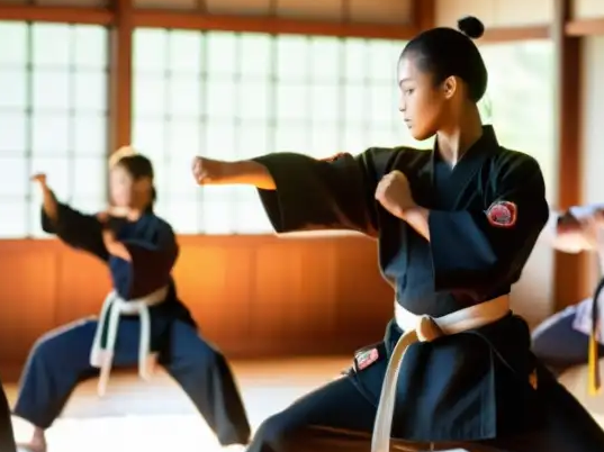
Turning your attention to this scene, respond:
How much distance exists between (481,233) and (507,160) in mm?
204

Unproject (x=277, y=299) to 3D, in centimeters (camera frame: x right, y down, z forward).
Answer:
(-12, 37, 824)

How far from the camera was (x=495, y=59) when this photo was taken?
8.39 metres

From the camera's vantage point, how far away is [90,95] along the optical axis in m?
7.83

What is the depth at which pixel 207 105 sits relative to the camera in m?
8.20

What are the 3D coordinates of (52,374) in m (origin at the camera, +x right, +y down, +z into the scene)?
(-0.85, 0.51, 5.58)

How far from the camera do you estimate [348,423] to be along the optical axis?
339 centimetres

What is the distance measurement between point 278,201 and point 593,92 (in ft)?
15.5

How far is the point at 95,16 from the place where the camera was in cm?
775

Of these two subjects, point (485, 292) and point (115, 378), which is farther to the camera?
point (115, 378)

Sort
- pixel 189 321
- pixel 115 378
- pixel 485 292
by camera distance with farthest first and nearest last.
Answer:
pixel 115 378 > pixel 189 321 > pixel 485 292

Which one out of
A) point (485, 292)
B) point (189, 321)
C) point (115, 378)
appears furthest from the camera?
point (115, 378)

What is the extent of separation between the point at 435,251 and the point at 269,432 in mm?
540

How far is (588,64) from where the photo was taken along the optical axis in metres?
7.90

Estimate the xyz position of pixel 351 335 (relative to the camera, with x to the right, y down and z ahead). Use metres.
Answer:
(0.25, 0.56, 8.45)

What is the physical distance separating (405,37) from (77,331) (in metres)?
3.63

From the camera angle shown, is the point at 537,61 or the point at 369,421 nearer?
the point at 369,421

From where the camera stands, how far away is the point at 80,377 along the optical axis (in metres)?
5.61

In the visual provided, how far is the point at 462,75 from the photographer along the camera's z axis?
3.36 metres

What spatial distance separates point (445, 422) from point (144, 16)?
4.84m

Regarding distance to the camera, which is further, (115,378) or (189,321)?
(115,378)

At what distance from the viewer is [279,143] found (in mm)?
8465

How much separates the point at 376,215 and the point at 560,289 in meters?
4.82
